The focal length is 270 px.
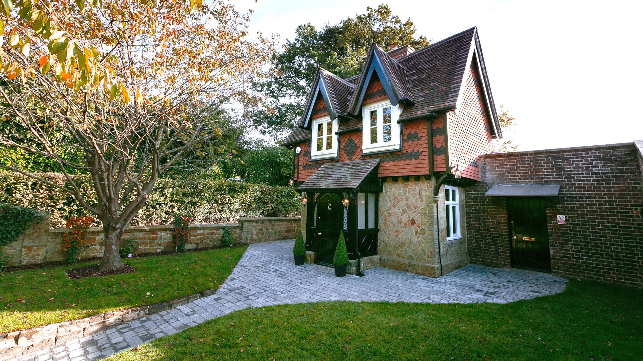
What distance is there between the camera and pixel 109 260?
7.64 m

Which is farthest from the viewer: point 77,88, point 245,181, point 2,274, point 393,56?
point 245,181

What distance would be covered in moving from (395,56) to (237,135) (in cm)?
981

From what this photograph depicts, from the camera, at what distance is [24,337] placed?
4.32 m

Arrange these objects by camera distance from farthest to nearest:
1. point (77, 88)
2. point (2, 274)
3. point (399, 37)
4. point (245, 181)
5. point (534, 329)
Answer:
1. point (399, 37)
2. point (245, 181)
3. point (2, 274)
4. point (534, 329)
5. point (77, 88)

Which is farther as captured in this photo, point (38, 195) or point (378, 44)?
point (378, 44)

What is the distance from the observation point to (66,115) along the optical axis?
5.90 m

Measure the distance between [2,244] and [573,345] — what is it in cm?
1361

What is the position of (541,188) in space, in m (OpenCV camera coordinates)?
(7.28, 0.25, 9.02)

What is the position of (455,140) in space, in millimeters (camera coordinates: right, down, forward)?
(4493, -1355, 9156)

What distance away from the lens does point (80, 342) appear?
4578 mm

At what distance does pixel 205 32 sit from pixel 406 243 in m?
8.94

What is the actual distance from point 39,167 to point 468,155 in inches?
645

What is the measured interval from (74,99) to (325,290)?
7451 mm

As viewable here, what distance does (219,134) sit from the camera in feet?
26.9

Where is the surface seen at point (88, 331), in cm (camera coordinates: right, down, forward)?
(-414, 268, 485)

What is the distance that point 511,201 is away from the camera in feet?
32.6

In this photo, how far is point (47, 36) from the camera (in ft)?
8.93

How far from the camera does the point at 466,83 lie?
34.9ft

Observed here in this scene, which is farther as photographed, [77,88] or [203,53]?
[203,53]

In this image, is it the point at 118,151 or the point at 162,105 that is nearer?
the point at 162,105

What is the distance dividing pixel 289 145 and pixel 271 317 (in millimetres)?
9428

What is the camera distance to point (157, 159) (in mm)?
7891
